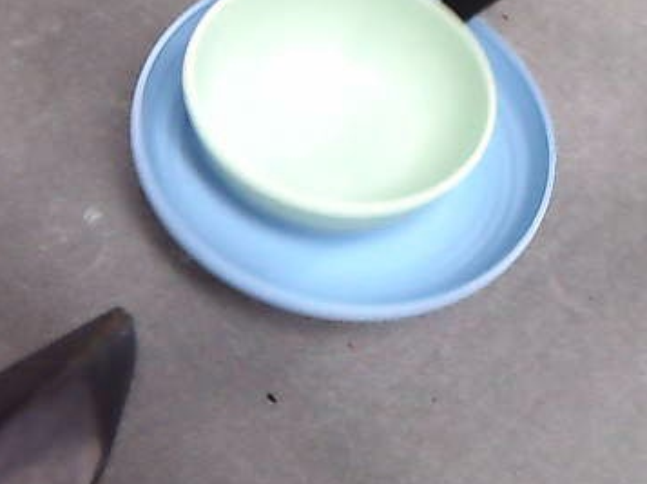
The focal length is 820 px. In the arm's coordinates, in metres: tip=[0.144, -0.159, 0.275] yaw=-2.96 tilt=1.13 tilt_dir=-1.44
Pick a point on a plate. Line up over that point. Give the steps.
Plate: at (374, 263)
Going straight down, the gripper lands: below the image
Offset right in the image ≈ -0.011 m
Offset up in the image ≈ 0.165 m
Image right, in the arm's axes = (cos(yaw), sin(yaw)) = (cos(-2.96), sin(-2.96)) = (-0.984, -0.181)
Image up, in the arm's axes = (-sin(yaw), cos(yaw)) = (0.181, -0.984)
Move = offset right × image right + offset up × image up = -0.011 × (-0.984, -0.181) + 0.165 × (0.181, -0.984) = (0.041, -0.160) m
Target = tip + move = (0.144, -0.159) + (0.041, -0.160) = (0.185, -0.319) m
Distance to move = √(0.041² + (-0.160)²) = 0.165 m
Lined up to begin with (within 0.02 m)? 0.165 ≥ 0.02, so no
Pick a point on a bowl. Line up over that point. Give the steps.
Bowl: at (336, 87)
Going straight down, the gripper lands: below the image
Offset right in the image ≈ -0.038 m
Offset up in the image ≈ 0.261 m
Image right, in the arm's axes = (cos(yaw), sin(yaw)) = (cos(-2.96), sin(-2.96)) = (-0.984, -0.181)
Image up, in the arm's axes = (-sin(yaw), cos(yaw)) = (0.181, -0.984)
Move = offset right × image right + offset up × image up = -0.038 × (-0.984, -0.181) + 0.261 × (0.181, -0.984) = (0.085, -0.250) m
Target = tip + move = (0.144, -0.159) + (0.085, -0.250) = (0.229, -0.409) m
Distance to move = √(0.085² + (-0.250)²) = 0.264 m
Lined up to begin with (within 0.02 m)? 0.264 ≥ 0.02, so no
